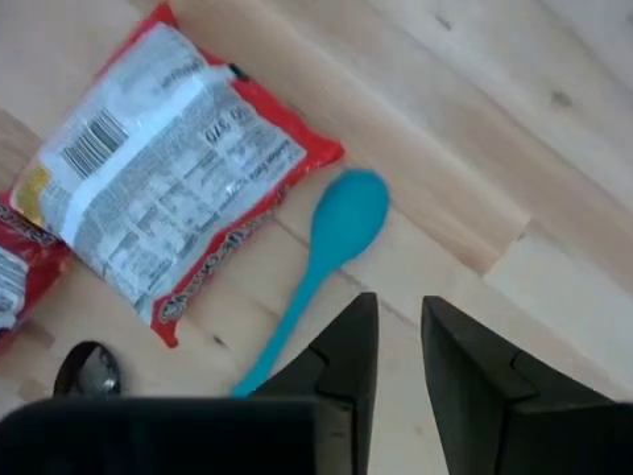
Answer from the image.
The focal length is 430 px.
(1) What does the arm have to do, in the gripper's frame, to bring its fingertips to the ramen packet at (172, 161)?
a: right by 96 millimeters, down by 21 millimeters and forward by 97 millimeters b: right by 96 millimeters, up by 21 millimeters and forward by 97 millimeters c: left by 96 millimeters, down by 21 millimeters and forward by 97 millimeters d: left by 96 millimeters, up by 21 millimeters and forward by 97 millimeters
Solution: d
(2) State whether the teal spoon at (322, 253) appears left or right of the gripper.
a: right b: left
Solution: b
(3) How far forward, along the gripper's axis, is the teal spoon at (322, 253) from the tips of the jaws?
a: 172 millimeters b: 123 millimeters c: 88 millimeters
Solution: b
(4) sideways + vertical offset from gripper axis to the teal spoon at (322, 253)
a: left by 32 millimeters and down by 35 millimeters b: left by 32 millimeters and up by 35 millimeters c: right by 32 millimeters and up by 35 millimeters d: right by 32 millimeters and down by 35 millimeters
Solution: a
